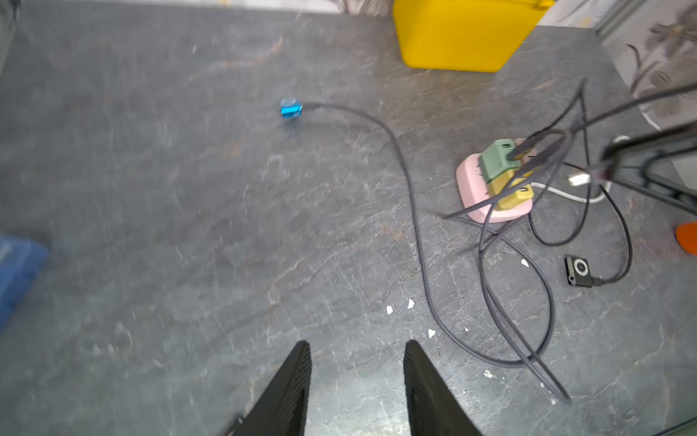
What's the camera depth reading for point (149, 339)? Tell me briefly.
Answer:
Roughly 25.4 cm.
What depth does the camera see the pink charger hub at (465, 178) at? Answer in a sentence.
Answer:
I'd say 36.3 cm.
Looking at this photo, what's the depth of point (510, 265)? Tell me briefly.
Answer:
35.9 cm.
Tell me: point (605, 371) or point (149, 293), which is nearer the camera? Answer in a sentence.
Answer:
Point (149, 293) sits closer.
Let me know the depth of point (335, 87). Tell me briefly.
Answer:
39.9 cm or so.
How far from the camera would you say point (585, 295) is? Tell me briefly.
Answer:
Close to 36.7 cm.
